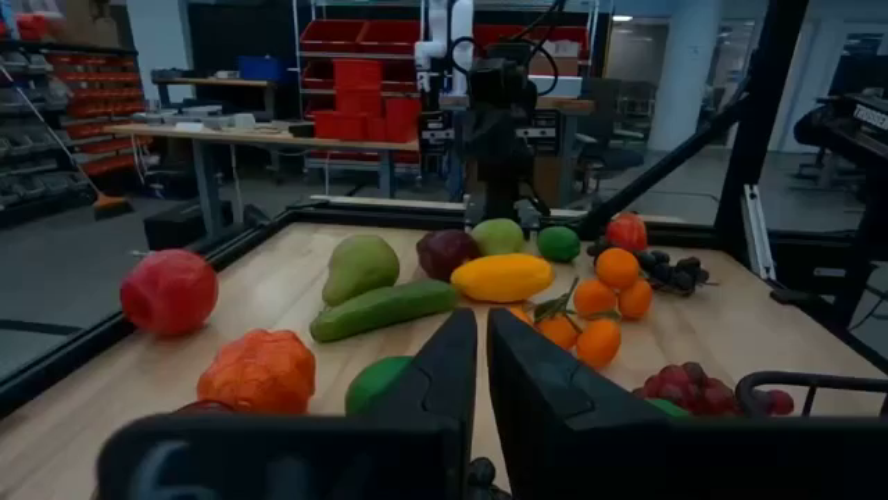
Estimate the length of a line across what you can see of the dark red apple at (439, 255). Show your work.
Real size ≈ 7.1 cm
Edge pixels: (423, 269), (466, 234)
Size in the image = √((466 − 423)² + (269 − 234)²) = 55 px
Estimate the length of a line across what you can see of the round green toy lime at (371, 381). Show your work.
Real size ≈ 4.7 cm
Edge pixels: (346, 407), (396, 357)
Size in the image = √((396 − 346)² + (407 − 357)²) = 71 px
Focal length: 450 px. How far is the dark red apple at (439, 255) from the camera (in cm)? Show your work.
Distance = focal length × real size / size in the image = 450 × 7.1 / 55 = 58.1 cm
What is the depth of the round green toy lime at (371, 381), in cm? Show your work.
Distance = focal length × real size / size in the image = 450 × 4.7 / 71 = 29.8 cm
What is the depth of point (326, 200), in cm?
86.1
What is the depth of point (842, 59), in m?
4.760
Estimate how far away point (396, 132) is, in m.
2.324
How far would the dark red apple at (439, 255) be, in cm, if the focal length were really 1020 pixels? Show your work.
Distance = focal length × real size / size in the image = 1020 × 7.1 / 55 = 131.7 cm
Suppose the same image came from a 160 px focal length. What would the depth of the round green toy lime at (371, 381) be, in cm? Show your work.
Distance = focal length × real size / size in the image = 160 × 4.7 / 71 = 10.6 cm
